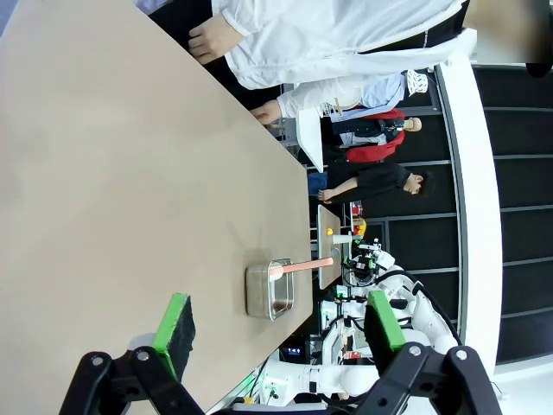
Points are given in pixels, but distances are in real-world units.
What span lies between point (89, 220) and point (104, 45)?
8.02 inches

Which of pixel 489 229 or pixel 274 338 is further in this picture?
pixel 489 229

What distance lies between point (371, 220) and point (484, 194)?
71.68 inches

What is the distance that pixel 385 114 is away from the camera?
273.0 cm

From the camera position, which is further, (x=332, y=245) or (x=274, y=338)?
(x=332, y=245)

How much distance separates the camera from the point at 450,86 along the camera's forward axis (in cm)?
417.7

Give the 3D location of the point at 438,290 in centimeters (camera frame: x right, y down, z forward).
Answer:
(246.8, 118.9, 422.0)

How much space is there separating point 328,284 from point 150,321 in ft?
6.616

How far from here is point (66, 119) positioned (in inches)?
9.89

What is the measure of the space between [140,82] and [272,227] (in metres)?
0.530

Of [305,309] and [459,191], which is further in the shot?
[459,191]

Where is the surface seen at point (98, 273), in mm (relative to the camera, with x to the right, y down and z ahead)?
(-184, 63, 286)

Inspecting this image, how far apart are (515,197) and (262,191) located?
15.236ft

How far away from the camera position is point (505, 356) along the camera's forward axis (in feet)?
11.385

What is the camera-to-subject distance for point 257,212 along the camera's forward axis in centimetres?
72.6

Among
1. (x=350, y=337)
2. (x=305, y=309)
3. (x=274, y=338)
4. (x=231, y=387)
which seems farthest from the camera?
(x=350, y=337)

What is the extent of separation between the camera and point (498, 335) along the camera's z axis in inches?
140.57

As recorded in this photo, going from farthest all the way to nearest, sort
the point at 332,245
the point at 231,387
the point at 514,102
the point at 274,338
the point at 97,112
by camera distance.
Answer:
the point at 514,102 > the point at 332,245 > the point at 274,338 > the point at 231,387 > the point at 97,112

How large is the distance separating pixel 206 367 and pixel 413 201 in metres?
4.647

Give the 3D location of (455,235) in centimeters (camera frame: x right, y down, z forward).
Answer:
(272.7, 35.1, 421.1)

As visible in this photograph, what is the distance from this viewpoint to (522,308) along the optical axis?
3.474 meters

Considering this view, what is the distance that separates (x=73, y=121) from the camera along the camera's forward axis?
0.859 feet

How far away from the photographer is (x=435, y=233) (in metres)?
4.338
